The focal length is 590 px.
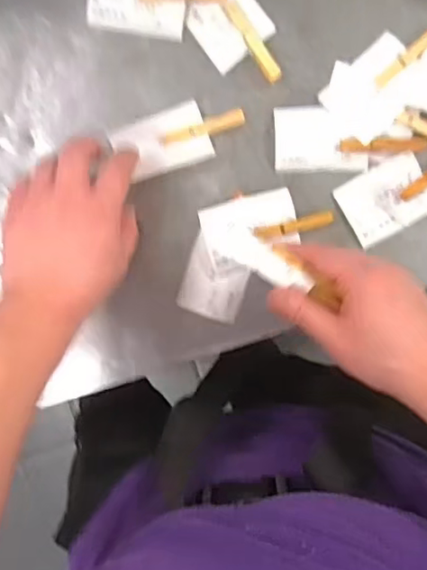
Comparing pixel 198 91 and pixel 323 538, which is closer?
pixel 323 538

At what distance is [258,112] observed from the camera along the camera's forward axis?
0.489m

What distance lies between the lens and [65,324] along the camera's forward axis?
388 mm

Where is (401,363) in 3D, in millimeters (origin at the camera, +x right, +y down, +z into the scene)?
(120, 50, 376)

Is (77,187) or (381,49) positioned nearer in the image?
(77,187)

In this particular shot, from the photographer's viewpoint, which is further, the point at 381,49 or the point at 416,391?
the point at 381,49

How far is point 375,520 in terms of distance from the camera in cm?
34.4

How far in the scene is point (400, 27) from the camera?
47.6 cm

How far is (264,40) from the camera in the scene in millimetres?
470

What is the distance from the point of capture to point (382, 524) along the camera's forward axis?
341 millimetres

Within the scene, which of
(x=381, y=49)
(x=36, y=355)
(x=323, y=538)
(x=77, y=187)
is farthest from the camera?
(x=381, y=49)

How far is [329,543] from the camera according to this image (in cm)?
30.9

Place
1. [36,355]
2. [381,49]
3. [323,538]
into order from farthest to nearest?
1. [381,49]
2. [36,355]
3. [323,538]

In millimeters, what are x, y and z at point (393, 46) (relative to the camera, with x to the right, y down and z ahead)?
(147, -196, 475)

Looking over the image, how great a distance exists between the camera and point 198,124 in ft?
1.580

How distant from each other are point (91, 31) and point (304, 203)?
0.741 ft

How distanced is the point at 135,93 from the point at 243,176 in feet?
0.376

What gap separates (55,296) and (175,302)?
0.486 feet

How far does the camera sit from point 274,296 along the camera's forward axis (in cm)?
41.0

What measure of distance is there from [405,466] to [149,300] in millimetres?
249

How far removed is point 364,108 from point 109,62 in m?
0.215

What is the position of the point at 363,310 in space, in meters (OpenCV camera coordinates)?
(0.098, 0.016, 0.383)

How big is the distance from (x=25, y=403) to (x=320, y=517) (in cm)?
18.4
